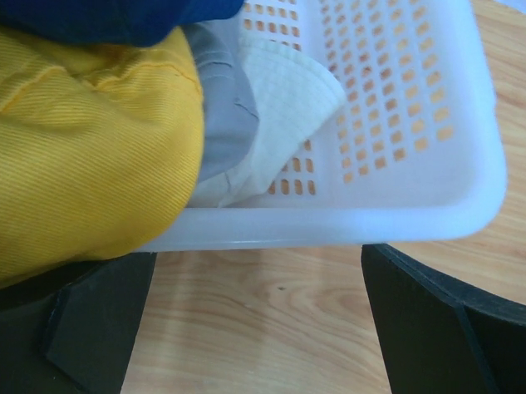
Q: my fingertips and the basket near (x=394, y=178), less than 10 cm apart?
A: Yes.
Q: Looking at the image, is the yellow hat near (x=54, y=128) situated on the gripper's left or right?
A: Left.
